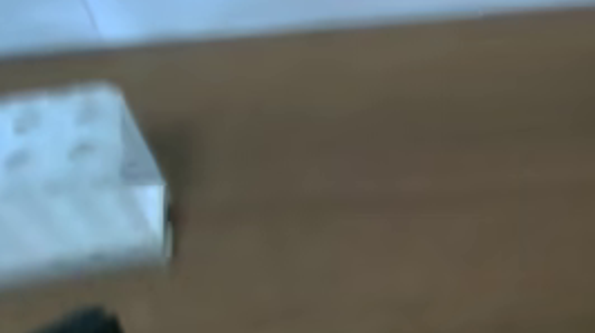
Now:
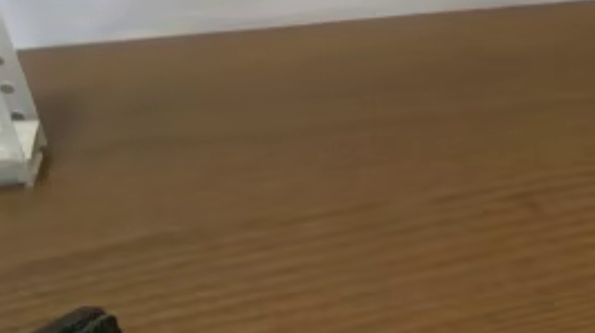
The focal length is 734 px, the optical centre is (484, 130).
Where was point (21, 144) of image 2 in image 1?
[151, 225]
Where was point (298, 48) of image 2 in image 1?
[416, 59]
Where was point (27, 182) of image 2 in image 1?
[163, 266]
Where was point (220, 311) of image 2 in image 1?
out of view
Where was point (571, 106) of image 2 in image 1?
out of view
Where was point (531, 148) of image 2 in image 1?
out of view
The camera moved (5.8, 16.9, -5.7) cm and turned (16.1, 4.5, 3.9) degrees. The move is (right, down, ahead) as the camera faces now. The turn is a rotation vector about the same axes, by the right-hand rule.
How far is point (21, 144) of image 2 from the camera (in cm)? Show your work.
Same point in image 1: (151, 225)
Lens distortion: small
Without the rotation = (151, 225) rotated by (-16.1, -4.5, -3.9) degrees = (61, 487)
Parallax in y = 487 − 144 = 343 px
Pixels from centre = 487 − 130 = 357 px
Depth = (focal length × move down − pixels from centre × move ahead) ÷ parallax = (734 × 16.9 − 357 × (-5.7)) ÷ 343 = (12404.6 − (-2034.9)) ÷ 343 = 14439.5 ÷ 343 = 42.1 cm
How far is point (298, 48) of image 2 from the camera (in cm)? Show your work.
Same point in image 1: (416, 59)
Lens distortion: small
Without the rotation = (416, 59) rotated by (-16.1, -4.5, -3.9) degrees = (358, 274)
Parallax in y = 274 − 48 = 226 px
Pixels from centre = 274 − 130 = 144 px
Depth = (focal length × move down − pixels from centre × move ahead) ÷ parallax = (734 × 16.9 − 144 × (-5.7)) ÷ 226 = (12404.6 − (-820.8)) ÷ 226 = 13225.4 ÷ 226 = 58.5 cm
